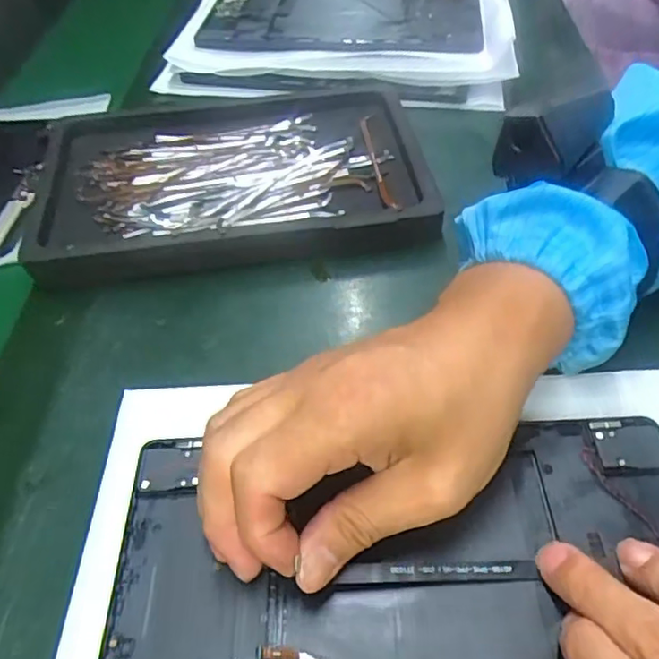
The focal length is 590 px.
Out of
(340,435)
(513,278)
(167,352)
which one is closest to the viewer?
(340,435)

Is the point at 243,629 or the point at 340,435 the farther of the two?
the point at 243,629

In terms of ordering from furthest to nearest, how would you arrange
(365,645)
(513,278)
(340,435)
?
(513,278)
(365,645)
(340,435)

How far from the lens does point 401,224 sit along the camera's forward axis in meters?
0.341

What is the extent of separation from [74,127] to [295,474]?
0.343 metres

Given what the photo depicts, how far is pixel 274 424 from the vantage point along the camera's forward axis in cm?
20.8

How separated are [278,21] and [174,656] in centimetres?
48.2

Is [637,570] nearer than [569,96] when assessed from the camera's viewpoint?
Yes

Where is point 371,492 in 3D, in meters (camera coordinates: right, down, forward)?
(0.016, 0.061, 0.218)

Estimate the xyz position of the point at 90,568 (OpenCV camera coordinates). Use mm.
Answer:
(-100, 100, 246)

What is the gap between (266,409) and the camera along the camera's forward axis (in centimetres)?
21.5

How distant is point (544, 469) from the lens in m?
0.259

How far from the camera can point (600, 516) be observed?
9.63 inches

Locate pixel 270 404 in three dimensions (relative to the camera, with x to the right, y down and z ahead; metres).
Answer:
(-0.022, 0.028, 0.216)

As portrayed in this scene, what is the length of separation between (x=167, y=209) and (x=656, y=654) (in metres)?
0.317

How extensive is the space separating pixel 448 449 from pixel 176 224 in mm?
223

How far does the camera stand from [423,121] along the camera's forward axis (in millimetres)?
442

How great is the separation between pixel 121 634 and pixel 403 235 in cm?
24.3

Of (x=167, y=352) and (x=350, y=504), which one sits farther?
(x=167, y=352)

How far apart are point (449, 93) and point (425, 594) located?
0.367m

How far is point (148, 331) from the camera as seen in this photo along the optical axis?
324mm

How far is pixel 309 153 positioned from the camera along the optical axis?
1.279ft

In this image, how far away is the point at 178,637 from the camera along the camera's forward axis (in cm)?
22.3
